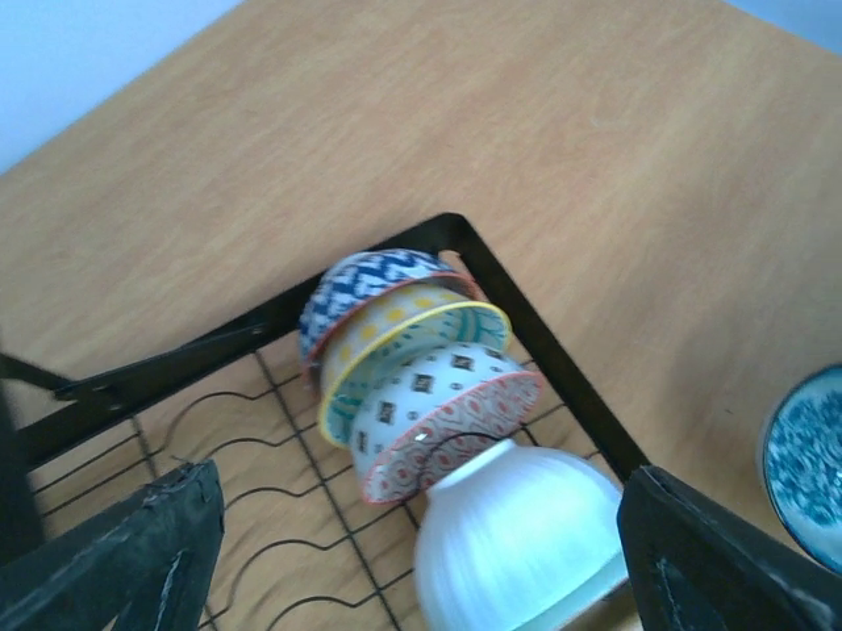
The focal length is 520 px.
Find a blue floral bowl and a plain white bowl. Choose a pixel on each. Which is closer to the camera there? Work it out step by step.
Blue floral bowl: at (361, 276), depth ≈ 27.0 cm
Plain white bowl: at (519, 548), depth ≈ 21.3 cm
Comparison: 21.3 < 27.0
Closer: plain white bowl
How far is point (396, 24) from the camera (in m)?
0.508
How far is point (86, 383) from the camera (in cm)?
27.5
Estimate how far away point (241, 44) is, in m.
0.502
